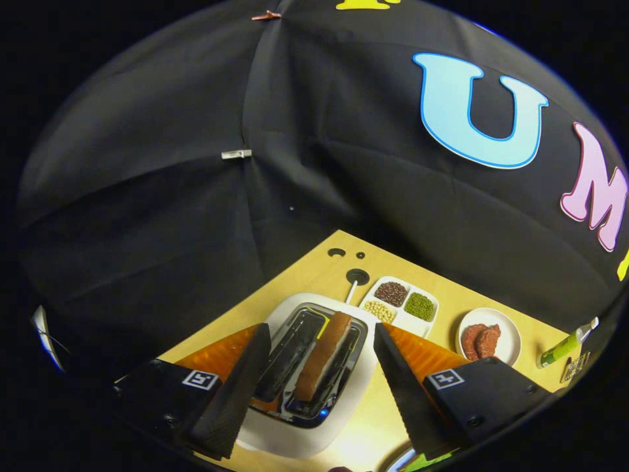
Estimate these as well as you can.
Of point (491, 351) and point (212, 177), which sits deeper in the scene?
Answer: point (212, 177)
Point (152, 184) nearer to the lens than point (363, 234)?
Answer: Yes
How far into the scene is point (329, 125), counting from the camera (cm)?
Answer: 50.5
